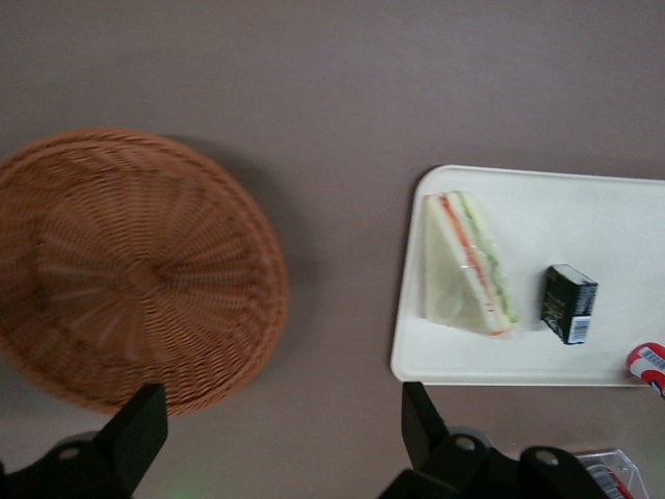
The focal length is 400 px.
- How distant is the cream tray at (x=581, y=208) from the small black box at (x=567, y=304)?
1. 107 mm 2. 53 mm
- 1
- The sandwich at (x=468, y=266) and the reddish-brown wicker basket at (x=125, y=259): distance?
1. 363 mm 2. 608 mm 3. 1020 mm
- 1
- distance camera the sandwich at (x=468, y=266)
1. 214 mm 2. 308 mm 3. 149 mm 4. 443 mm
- 4
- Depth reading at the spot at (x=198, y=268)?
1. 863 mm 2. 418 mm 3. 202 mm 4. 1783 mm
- 2
